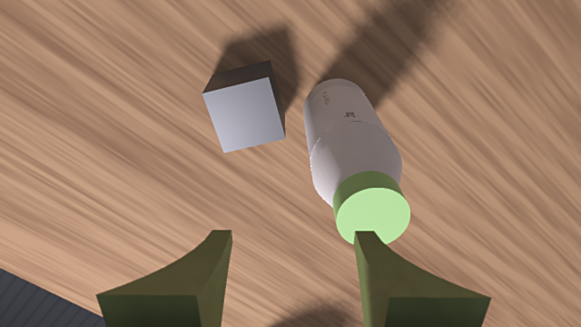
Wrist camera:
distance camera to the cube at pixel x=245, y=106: 22 centimetres
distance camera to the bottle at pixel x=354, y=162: 17 centimetres
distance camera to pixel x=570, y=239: 32 centimetres
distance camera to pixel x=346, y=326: 37 centimetres
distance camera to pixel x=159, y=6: 23 centimetres
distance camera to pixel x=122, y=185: 29 centimetres
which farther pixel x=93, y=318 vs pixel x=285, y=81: Pixel x=93, y=318
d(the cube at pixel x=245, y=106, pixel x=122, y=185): 13 centimetres
